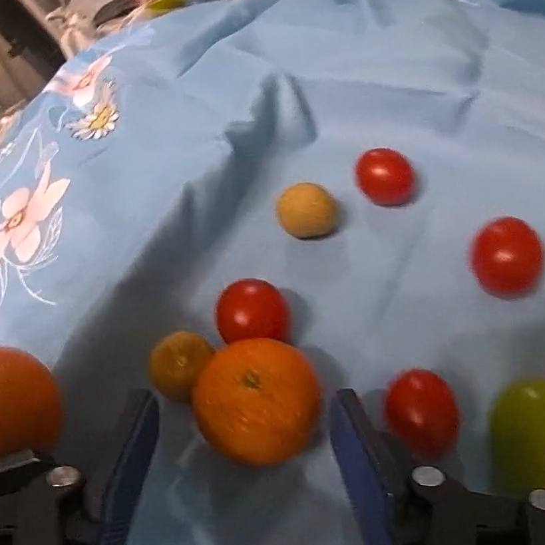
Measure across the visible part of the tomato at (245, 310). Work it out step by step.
Physical span ≈ 2.8 cm
Edge pixels: (215, 312), (289, 309)
Apparent span = √((289 − 215)² + (312 − 309)²) = 74 px
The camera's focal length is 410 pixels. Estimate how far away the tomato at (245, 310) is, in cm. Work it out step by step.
Distance = focal length × physical span / apparent span = 410 × 2.8 / 74 = 15.5 cm
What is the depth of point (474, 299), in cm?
14.5
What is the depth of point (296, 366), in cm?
12.2
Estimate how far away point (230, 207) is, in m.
0.195
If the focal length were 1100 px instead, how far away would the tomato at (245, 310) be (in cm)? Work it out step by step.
Distance = focal length × physical span / apparent span = 1100 × 2.8 / 74 = 41.6 cm
